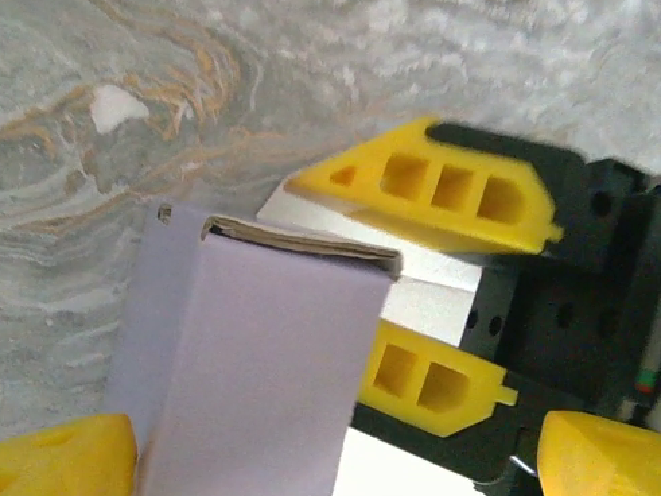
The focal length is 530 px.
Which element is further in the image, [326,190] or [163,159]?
[163,159]

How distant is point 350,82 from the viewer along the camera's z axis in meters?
0.249

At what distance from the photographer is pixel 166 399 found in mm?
89

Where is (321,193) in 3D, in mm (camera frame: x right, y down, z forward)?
(-2, -13, 130)

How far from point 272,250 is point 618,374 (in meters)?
0.085

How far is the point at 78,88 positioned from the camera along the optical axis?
0.204 meters

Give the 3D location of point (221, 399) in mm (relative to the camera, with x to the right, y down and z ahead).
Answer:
(-19, 27, 93)

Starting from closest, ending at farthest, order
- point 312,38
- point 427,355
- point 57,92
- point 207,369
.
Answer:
point 207,369, point 427,355, point 57,92, point 312,38

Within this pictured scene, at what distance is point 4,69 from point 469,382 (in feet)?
0.641

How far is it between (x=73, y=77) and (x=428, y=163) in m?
0.153

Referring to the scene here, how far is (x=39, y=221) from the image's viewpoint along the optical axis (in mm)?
204

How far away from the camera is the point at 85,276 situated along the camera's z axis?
21.3 cm

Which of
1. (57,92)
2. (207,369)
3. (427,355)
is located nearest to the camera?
(207,369)

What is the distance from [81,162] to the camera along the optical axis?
0.208 meters

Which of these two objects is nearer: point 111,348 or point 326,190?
point 326,190

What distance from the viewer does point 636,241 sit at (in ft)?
0.403

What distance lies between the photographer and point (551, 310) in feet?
0.470

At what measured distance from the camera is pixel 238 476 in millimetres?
97

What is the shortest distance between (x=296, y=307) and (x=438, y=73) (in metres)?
0.206

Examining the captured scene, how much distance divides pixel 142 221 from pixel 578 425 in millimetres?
184

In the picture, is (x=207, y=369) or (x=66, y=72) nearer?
(x=207, y=369)

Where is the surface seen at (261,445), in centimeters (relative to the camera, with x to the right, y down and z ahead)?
(-1.3, 3.6, 9.8)
